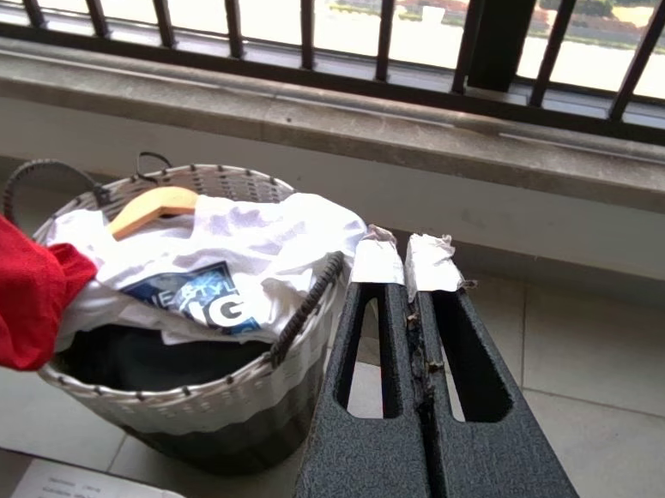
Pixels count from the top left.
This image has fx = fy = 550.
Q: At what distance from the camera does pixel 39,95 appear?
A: Roughly 103.3cm.
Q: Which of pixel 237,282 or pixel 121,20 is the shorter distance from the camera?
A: Closer: pixel 237,282
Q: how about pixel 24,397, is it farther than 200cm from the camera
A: No
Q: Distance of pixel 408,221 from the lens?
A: The camera is 104.1cm from pixel 408,221.
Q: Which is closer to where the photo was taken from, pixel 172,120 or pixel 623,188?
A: Pixel 623,188 is closest.
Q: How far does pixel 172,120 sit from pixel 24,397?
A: Roughly 52.1cm.
